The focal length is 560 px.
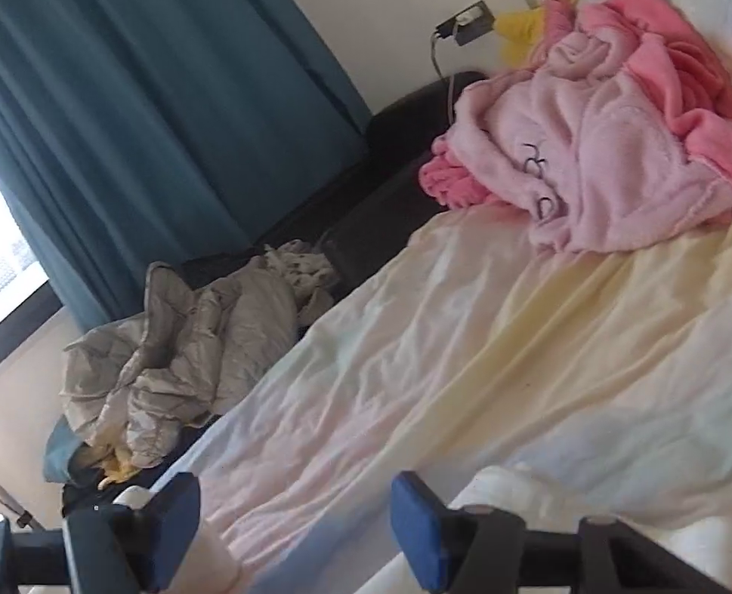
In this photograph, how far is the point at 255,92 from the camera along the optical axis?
5.979 feet

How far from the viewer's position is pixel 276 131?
186.1 cm

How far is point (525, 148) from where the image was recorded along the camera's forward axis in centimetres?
68.7

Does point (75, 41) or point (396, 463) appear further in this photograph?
point (75, 41)

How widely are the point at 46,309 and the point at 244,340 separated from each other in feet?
2.708

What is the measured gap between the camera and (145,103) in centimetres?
158.1

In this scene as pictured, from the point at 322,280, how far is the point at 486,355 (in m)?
1.002

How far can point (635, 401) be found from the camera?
0.359m

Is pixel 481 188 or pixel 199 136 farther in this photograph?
pixel 199 136

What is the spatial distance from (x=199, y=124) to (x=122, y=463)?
108.0cm

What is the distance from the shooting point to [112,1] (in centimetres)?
154.2

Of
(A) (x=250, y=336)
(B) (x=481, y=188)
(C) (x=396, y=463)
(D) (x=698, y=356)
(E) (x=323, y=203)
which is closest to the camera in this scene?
(D) (x=698, y=356)

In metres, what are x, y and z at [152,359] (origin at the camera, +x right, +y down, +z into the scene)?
(-0.492, 0.141, 1.237)

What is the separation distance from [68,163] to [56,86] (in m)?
0.262

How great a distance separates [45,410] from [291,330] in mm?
901

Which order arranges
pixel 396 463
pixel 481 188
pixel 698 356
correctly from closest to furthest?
1. pixel 698 356
2. pixel 396 463
3. pixel 481 188

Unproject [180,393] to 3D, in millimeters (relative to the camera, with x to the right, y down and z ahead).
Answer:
(-411, 212, 1190)

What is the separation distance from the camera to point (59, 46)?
4.825ft

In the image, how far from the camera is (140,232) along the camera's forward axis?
1624 millimetres

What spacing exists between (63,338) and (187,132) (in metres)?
0.767

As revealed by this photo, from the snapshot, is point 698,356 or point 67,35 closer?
point 698,356

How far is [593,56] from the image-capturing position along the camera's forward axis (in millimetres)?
647

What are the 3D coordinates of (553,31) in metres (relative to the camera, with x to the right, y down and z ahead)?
(0.328, -0.454, 0.850)
